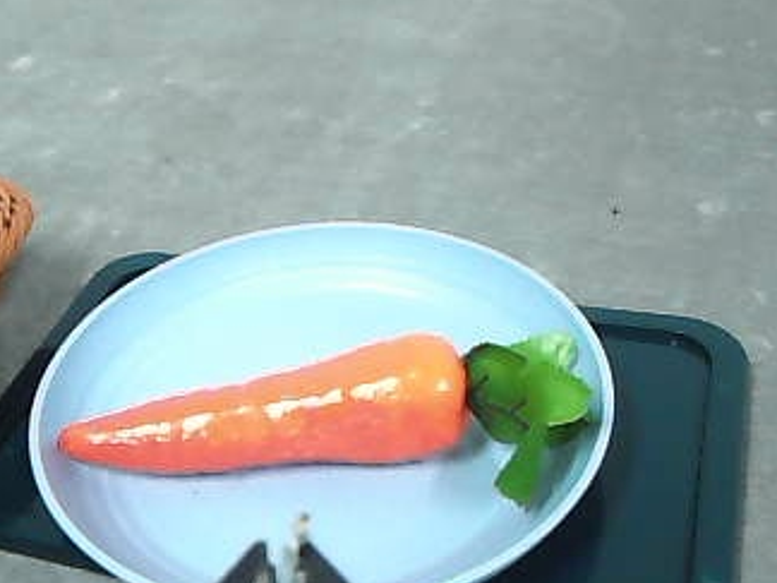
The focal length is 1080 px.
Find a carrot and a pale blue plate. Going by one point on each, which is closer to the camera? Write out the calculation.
Carrot: at (298, 409), depth ≈ 35.1 cm
Pale blue plate: at (286, 303), depth ≈ 42.7 cm
Compare the depths: 35.1 < 42.7
Closer to the camera: carrot
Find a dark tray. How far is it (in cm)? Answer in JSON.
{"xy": [646, 557], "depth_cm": 33.1}
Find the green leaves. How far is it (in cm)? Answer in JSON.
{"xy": [531, 397], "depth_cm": 32.9}
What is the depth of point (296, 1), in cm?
67.8
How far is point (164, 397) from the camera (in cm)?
39.8
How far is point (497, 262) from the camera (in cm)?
40.2
